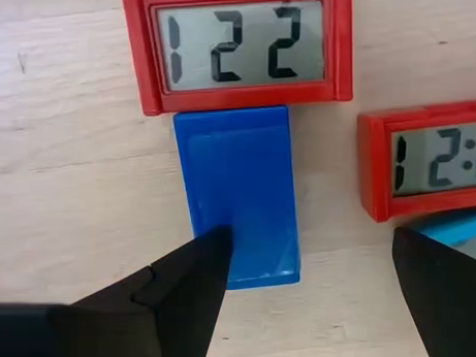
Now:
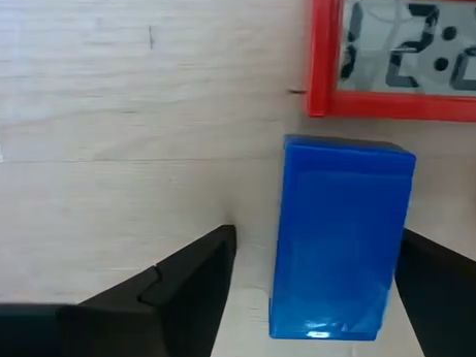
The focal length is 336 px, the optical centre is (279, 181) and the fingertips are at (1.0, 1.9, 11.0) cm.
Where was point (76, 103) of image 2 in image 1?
out of view
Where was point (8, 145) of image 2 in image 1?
out of view
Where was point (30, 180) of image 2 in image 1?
out of view
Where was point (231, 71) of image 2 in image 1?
[97, 85]
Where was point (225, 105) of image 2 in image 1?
[100, 114]
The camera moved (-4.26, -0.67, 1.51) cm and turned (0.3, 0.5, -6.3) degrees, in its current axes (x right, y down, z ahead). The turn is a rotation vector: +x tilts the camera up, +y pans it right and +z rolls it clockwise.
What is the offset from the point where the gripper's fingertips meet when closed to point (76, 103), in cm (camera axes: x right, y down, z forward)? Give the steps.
In image 1: out of view, so can't triangulate
Depth by eye ≈ 9.2 cm
Right of the camera = (x - centre x) · depth / focal length = (76 - 279) · 9.2 / 336 = -5.6 cm
Down from the camera = (y - centre y) · depth / focal length = (103 - 181) · 9.2 / 336 = -2.1 cm
From the fingertips = (right, down, depth) - fingertips = (-5.6, -2.1, 9.2) - (1.0, 1.9, 11.0) = (-6.6, -4.0, -1.8) cm
Between the fingers? no
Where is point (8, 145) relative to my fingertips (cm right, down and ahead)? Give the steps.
In image 1: out of view, so can't triangulate
Depth by eye ≈ 9.6 cm
Right of the camera = (x - centre x) · depth / focal length = (8 - 279) · 9.6 / 336 = -7.7 cm
Down from the camera = (y - centre y) · depth / focal length = (145 - 181) · 9.6 / 336 = -1.0 cm
From the fingertips = (right, down, depth) - fingertips = (-7.7, -1.0, 9.6) - (1.0, 1.9, 11.0) = (-8.7, -2.9, -1.4) cm
Between the fingers? no
